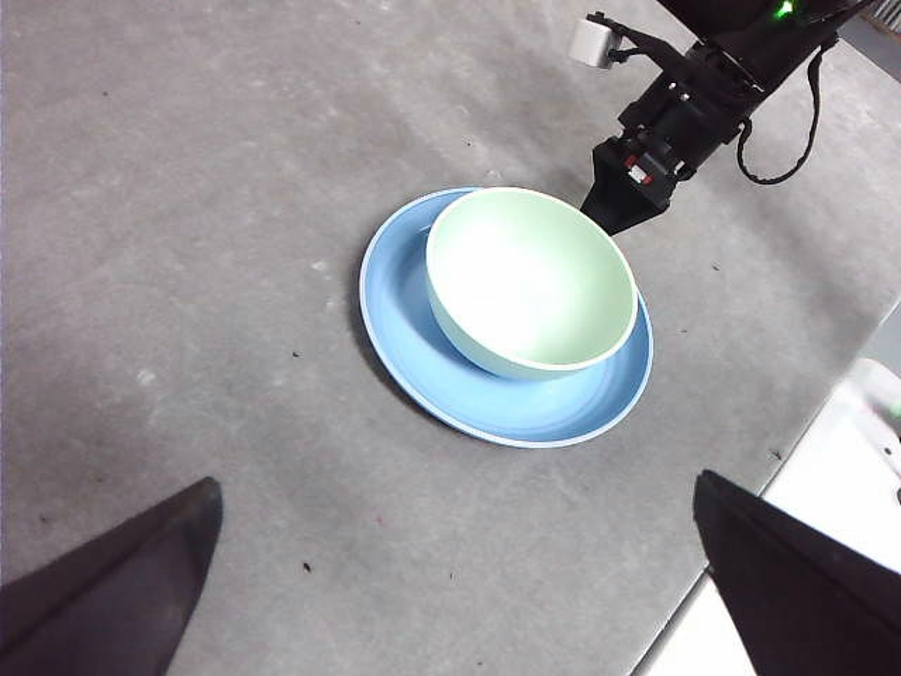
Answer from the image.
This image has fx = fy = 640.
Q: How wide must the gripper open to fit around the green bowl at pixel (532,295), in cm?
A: About 13.3 cm.
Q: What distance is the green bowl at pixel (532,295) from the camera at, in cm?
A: About 45.8 cm.
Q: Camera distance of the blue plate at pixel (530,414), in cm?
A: About 39.9 cm.
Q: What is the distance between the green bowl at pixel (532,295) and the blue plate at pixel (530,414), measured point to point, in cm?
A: About 9.9 cm.
